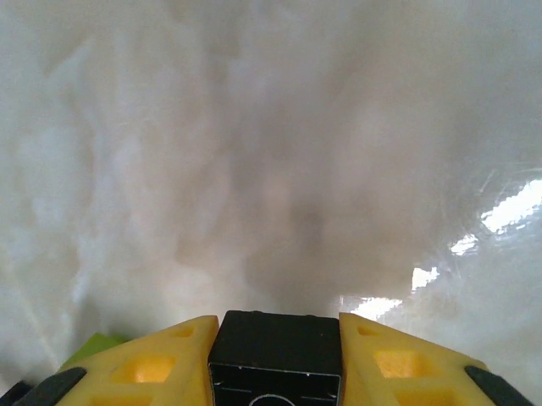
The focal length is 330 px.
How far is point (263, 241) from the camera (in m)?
0.103
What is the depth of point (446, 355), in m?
0.068
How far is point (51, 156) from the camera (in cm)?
11.1
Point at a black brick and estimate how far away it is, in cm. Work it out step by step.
Location: (275, 359)
Opposite edges: (208, 358), (341, 358)
Apparent size = 341 - 208 = 133 px
Physical size ≈ 3.0 cm
Distance from the camera = focal length × physical size / apparent size = 330 × 3.0 / 133 = 7.4 cm
